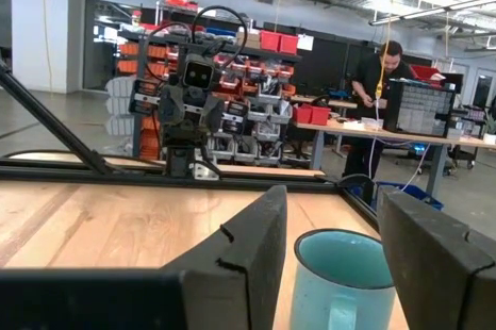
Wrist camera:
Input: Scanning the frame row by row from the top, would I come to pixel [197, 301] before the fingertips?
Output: no
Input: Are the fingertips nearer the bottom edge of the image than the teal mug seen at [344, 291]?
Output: no
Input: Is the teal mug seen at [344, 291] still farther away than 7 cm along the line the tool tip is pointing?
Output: yes
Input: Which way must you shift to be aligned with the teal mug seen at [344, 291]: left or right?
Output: right
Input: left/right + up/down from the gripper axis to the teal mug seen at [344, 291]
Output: 2.9 cm right; 16.6 cm down
